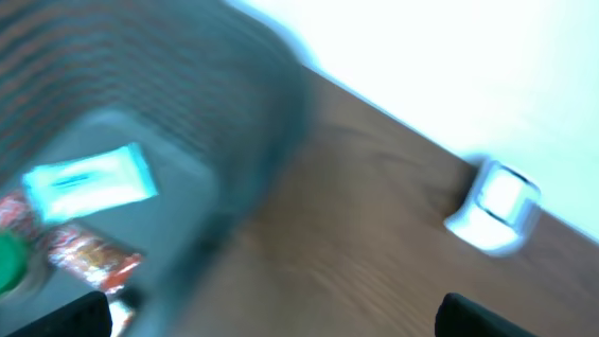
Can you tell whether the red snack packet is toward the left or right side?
Left.

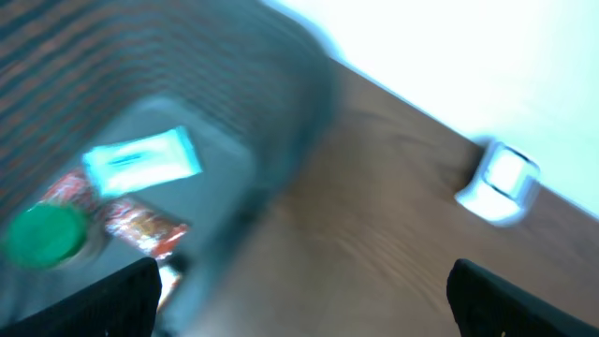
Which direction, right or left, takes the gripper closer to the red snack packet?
Left.

